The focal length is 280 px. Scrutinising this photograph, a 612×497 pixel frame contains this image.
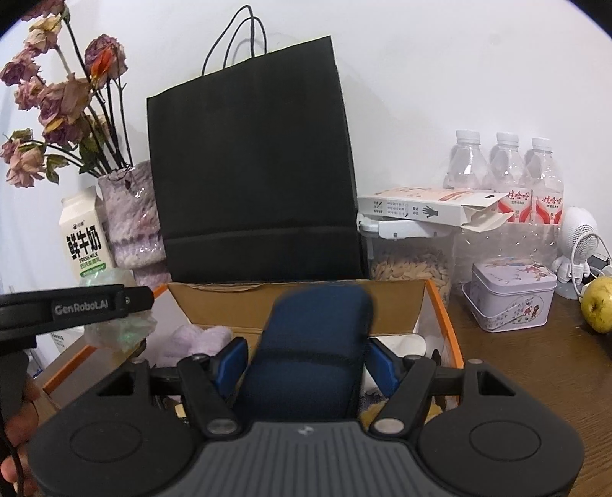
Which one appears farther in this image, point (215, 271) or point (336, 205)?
point (215, 271)

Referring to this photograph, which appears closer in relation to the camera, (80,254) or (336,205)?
(336,205)

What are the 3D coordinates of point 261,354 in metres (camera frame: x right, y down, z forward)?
(-0.020, 0.034, 0.120)

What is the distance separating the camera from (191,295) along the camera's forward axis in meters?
0.349

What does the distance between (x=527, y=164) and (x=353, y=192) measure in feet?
0.930

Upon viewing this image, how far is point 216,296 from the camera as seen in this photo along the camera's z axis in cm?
34.0

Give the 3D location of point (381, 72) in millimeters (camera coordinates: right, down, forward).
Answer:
(100, -276, 305)

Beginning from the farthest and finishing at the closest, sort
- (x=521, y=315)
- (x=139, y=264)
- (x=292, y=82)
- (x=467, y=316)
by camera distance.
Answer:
(x=139, y=264)
(x=467, y=316)
(x=521, y=315)
(x=292, y=82)

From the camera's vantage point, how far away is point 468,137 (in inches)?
11.38

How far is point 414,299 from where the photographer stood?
0.930ft

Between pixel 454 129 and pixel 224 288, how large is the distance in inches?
14.68

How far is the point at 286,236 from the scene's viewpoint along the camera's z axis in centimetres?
30.8

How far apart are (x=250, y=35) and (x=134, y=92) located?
243 millimetres

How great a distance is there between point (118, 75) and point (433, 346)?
449mm

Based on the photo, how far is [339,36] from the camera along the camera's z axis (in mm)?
290

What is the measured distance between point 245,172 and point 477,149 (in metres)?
0.293

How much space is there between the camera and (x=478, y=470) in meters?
0.037

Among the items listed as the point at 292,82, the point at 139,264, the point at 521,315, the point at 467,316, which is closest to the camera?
the point at 292,82

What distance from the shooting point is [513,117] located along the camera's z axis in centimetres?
28.0

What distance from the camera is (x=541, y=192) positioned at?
0.909 ft

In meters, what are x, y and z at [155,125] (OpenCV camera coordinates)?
(-0.193, -0.191, 0.287)

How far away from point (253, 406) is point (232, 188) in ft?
0.840

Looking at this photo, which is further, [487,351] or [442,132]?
[442,132]
